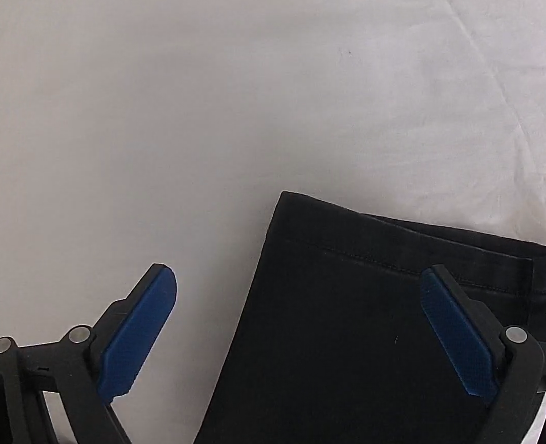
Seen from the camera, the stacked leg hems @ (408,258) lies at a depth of 197 mm.
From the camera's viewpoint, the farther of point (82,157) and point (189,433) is point (82,157).
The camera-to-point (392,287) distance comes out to 194 mm.
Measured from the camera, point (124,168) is 241 mm away.
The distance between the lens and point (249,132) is 238 mm.
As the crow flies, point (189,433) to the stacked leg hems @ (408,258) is 212 mm.
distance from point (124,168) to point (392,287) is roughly 225 mm
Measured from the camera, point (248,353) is 204 mm away.
